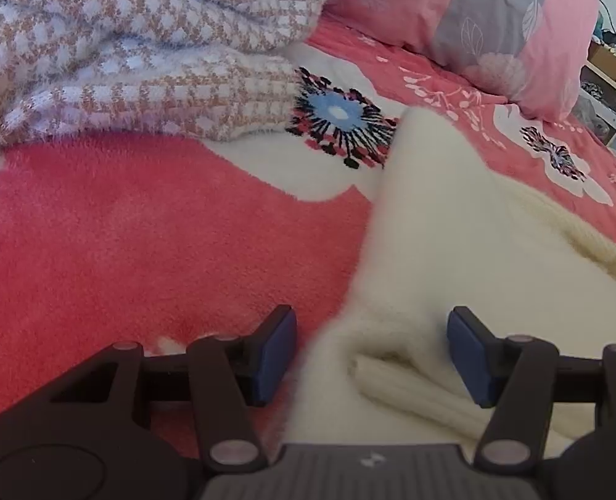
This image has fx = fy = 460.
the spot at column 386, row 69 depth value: 46.5 cm.
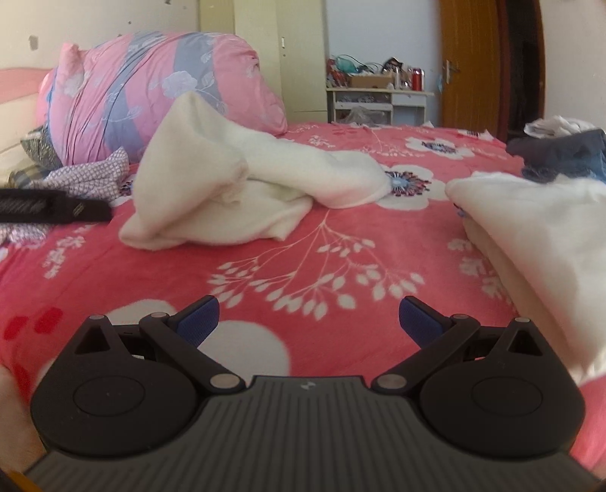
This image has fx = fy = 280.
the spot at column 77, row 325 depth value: 21.1 cm.
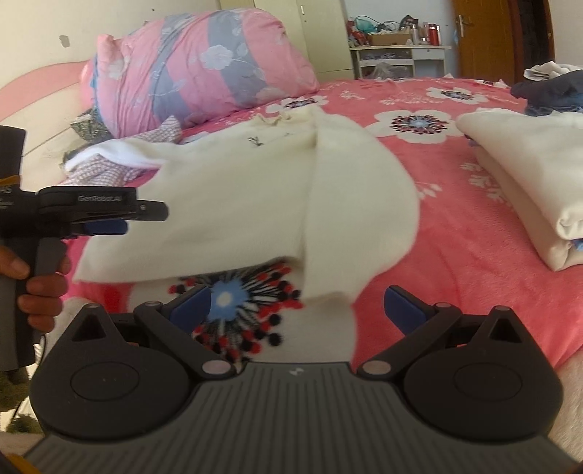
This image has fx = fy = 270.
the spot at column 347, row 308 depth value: 20.1 cm.
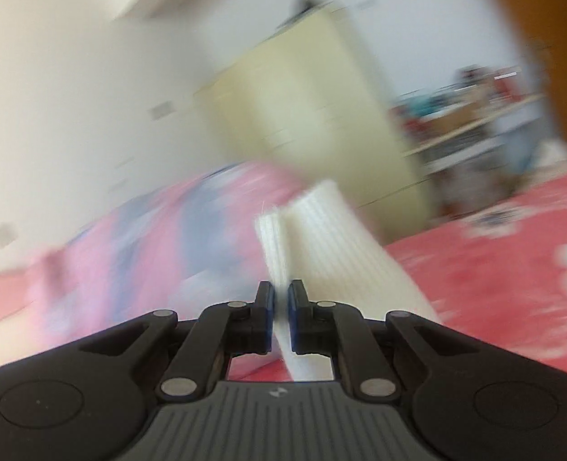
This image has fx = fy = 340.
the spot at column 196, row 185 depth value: 88.1 cm.
